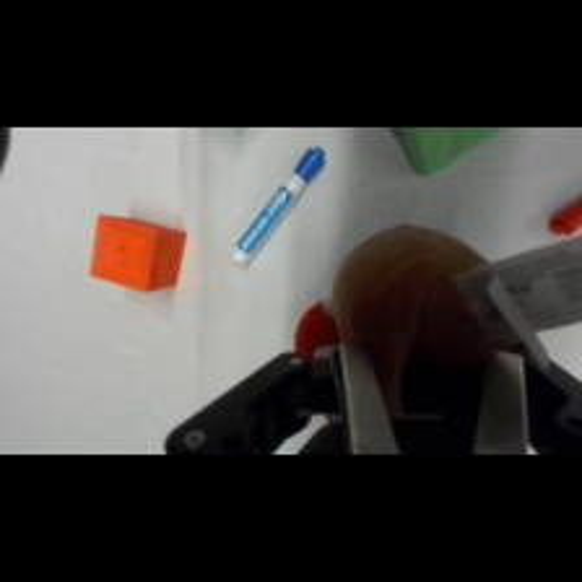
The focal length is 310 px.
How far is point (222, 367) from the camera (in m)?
0.329
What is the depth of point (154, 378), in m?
0.342
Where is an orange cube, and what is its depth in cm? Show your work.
Pixel: (136, 253)
Endpoints: (130, 286), (142, 223)
Size in the image = √((142 - 130)² + (286 - 223)²) = 64 px
Real size ≈ 5.6 cm
Depth = focal length · real size / size in the image = 310 · 5.6 / 64 = 27.1 cm
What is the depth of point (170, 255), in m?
0.294
